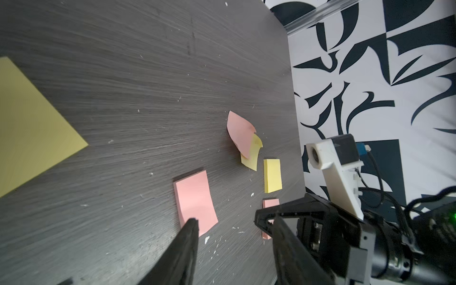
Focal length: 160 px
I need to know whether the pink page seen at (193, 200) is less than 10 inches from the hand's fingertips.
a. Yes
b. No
a.
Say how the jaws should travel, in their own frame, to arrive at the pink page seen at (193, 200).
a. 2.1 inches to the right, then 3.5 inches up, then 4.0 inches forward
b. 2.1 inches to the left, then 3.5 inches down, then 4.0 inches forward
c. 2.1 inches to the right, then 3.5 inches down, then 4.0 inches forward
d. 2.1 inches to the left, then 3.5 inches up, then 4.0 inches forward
b.
